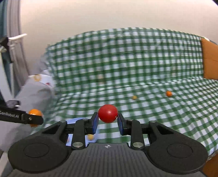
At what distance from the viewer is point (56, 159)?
3.9 centimetres

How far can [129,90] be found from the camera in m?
0.671

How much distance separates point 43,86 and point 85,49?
0.393 meters

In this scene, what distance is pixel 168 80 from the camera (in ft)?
2.358

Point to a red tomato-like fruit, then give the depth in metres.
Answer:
(108, 113), 0.136 metres

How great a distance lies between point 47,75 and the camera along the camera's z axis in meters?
0.688

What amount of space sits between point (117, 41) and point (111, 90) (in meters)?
0.350

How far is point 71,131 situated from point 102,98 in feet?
1.818

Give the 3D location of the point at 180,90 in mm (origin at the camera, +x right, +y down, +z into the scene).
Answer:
(513, -2, 588)

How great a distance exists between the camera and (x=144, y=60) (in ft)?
2.289

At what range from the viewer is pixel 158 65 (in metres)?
0.702

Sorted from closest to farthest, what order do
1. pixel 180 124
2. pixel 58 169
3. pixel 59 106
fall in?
pixel 58 169, pixel 180 124, pixel 59 106

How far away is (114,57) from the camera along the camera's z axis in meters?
0.699

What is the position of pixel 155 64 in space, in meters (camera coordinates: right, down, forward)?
(0.361, -0.200, 0.701)

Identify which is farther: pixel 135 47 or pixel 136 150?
pixel 135 47

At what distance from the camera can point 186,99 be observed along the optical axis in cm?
50.2

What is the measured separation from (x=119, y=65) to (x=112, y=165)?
71.6 cm

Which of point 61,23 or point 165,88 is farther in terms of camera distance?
point 61,23
